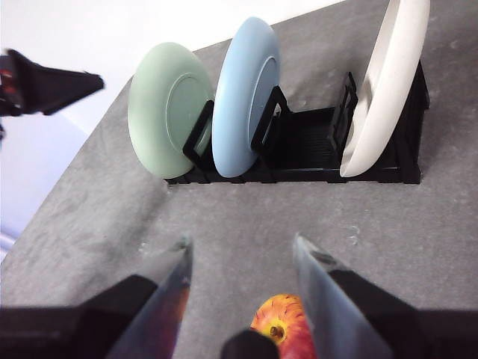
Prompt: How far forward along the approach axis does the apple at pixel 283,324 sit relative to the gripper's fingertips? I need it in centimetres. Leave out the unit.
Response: 10.4

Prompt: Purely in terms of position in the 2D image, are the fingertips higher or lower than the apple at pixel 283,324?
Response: higher

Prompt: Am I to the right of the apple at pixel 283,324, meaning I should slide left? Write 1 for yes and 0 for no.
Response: 0

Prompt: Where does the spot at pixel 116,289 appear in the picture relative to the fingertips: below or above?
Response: below

